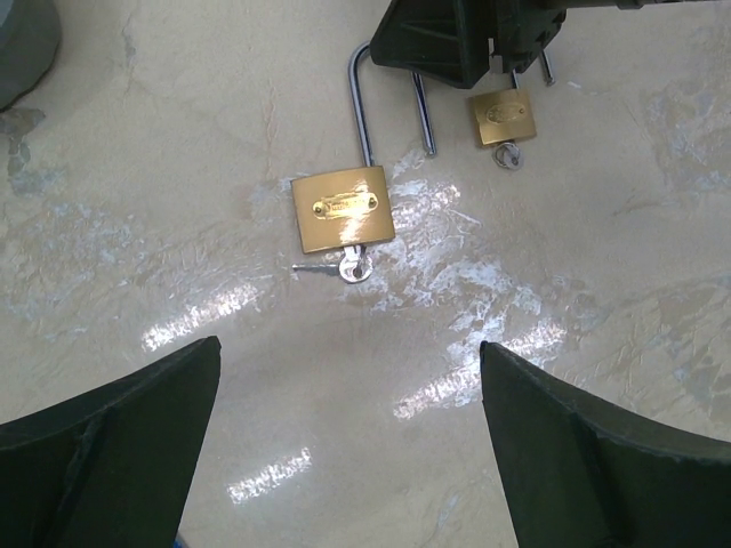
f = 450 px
(1) the camera and the surface at <633, 523> more than 4 centimetres apart?
Solution: Yes.
(2) How far is the surface at <605, 35> from me, looking through this camera? Round it. Say it as you would aloud.
Solution: Twenty-nine centimetres.
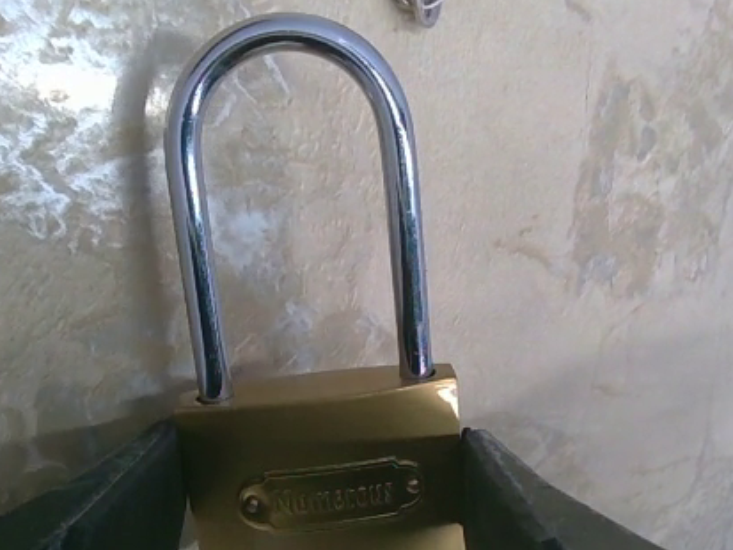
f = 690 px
(3) the camera and the surface at <396, 89> more than 7.3 centimetres apart?
Solution: Yes.
(4) How far is the surface at <251, 89> from me, looking through this camera? Round it. Say it as you would aloud.
Solution: Fifteen centimetres.
